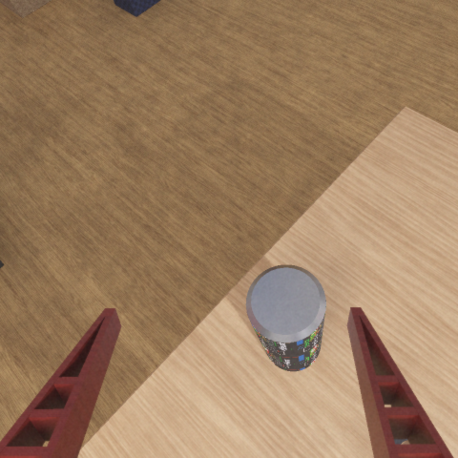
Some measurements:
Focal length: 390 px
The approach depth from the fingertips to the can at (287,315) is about 0.078 metres.
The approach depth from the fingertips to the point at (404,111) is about 0.392 metres.
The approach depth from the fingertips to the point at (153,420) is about 0.092 metres.
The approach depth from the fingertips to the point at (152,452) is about 0.069 metres.
